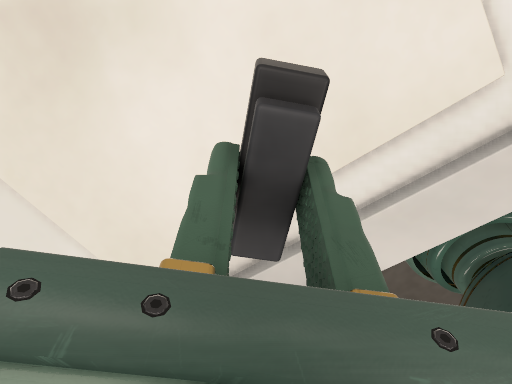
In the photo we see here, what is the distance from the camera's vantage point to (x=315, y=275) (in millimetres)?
103

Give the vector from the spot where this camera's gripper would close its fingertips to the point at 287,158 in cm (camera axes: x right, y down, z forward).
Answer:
(0.6, -0.2, -2.8)

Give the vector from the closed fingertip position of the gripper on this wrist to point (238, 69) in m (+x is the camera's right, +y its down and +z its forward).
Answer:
(-0.020, -0.095, 0.152)

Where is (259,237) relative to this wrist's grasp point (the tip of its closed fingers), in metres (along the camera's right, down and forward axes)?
(-0.004, 0.028, -0.010)

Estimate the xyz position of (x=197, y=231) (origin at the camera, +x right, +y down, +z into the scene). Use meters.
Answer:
(-0.016, 0.010, 0.094)

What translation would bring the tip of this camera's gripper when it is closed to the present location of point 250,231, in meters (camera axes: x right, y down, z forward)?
(-0.007, 0.025, -0.012)

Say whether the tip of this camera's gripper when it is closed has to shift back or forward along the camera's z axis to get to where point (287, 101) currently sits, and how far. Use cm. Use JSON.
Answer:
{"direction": "back", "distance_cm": 2.9}

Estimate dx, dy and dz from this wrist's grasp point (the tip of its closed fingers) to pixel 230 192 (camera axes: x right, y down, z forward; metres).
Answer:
(-0.013, 0.010, -0.038)

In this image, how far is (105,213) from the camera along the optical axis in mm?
383

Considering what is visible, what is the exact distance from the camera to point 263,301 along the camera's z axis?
2.47 inches

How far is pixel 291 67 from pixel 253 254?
0.243 ft

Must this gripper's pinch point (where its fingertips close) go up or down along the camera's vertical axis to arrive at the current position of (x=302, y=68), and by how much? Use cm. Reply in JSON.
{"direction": "up", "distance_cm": 3.3}

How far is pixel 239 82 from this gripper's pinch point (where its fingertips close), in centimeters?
18.1

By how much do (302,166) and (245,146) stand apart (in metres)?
0.023

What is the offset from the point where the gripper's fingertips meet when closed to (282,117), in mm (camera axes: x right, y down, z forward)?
(4, -15, -36)

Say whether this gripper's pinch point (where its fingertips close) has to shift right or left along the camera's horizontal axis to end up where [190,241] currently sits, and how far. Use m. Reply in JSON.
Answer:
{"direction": "left", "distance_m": 0.022}

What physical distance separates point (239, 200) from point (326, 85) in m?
0.051

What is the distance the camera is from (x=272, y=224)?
13.9 centimetres

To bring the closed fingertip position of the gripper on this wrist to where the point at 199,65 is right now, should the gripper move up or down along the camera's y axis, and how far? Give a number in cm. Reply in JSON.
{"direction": "up", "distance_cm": 9.8}

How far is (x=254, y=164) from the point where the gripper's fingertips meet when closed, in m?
0.028
